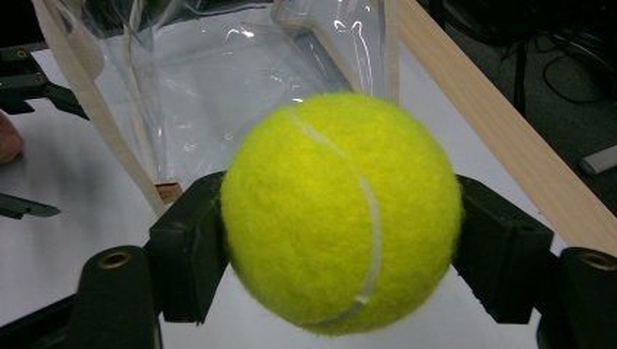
what depth is the point at (377,335) at
A. 0.260 metres
B. 0.467 metres
Answer: A
How far from the camera would you say the tennis ball at (342,211) is?
A. 0.024 metres
B. 0.066 metres
C. 0.111 metres
D. 0.040 metres
Answer: B
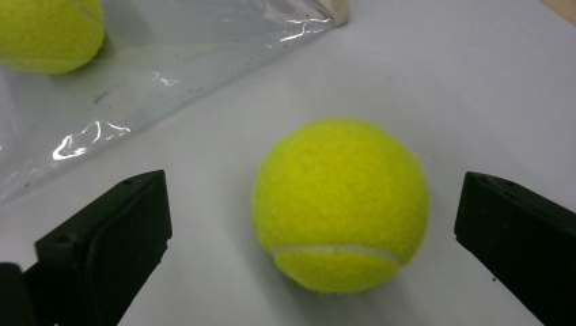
what depth is the point at (459,290) at
A. 0.037 metres
B. 0.070 metres
C. 0.134 metres
D. 0.020 metres
Answer: C
How far from the camera would you say the ball at (343,200) is?
A. 0.041 metres
B. 0.088 metres
Answer: B
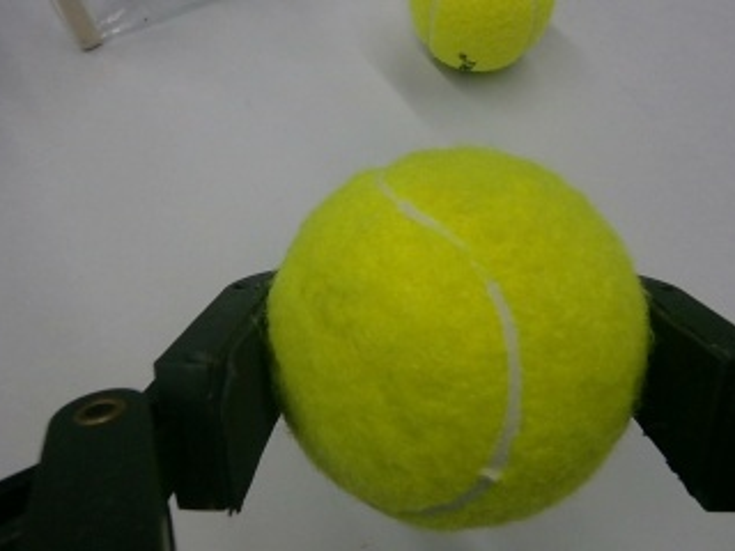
what depth is the yellow tennis ball at (455,338) at
A. 0.246 metres
B. 0.127 metres
C. 0.066 metres
Answer: C
How far from the camera would you say the point at (481,476) is?
A. 0.177 metres
B. 0.110 metres
C. 0.068 metres
D. 0.285 metres
Answer: C
